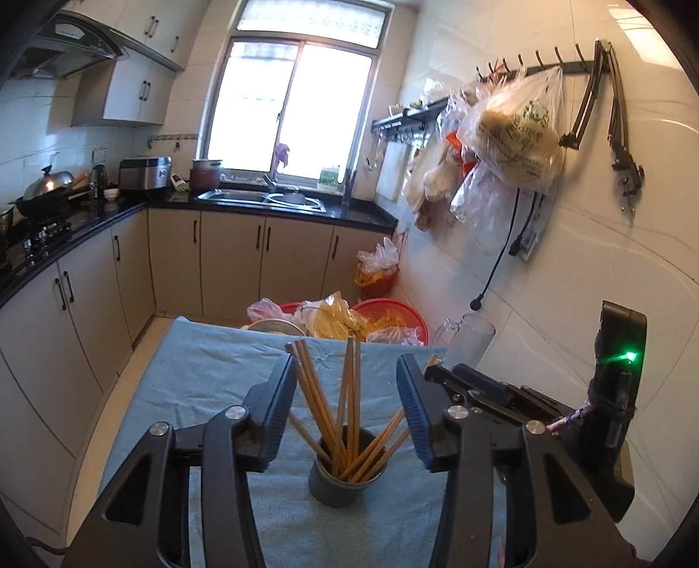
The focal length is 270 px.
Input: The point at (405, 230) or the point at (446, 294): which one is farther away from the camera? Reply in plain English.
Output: The point at (405, 230), it's more distant.
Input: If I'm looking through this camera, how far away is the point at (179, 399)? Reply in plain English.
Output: Depth: 35.0 cm.
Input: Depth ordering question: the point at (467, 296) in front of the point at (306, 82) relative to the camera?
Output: Yep.
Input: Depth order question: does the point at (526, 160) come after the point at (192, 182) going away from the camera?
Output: Nope.
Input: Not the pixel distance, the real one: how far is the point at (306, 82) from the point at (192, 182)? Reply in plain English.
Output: About 107.9 cm.
